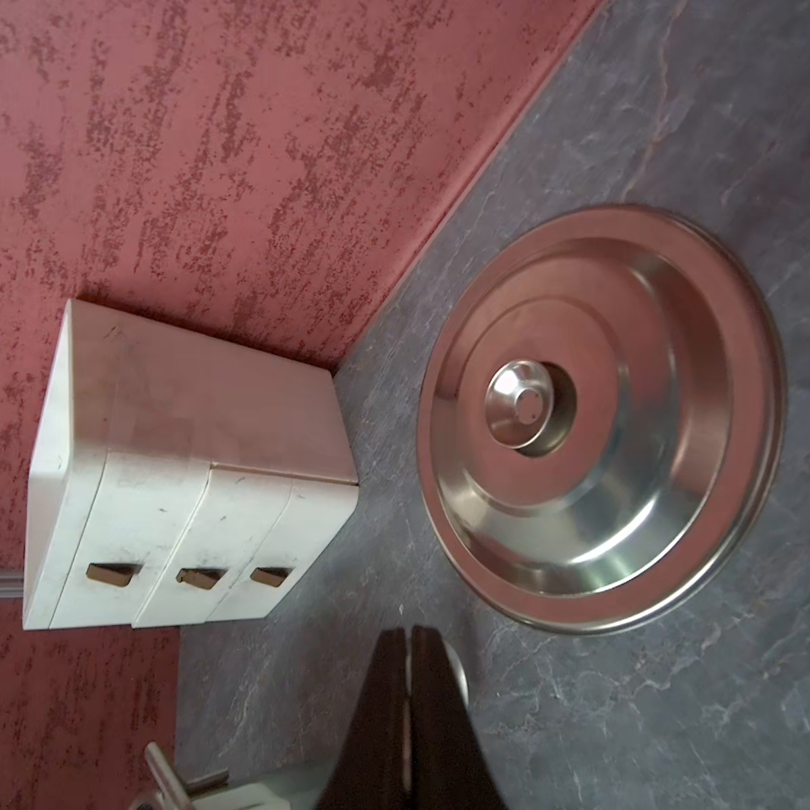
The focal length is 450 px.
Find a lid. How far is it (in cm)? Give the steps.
Position in the image: (597, 434)
Opposite edges: (600, 208), (600, 631)
Apparent span = 631 - 208 = 423 px
True span ≈ 24.6 cm
Distance from the camera = focal length × true span / apparent span = 450 × 24.6 / 423 = 26.2 cm
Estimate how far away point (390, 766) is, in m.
0.063
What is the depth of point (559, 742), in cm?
26.4
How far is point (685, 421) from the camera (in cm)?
23.8
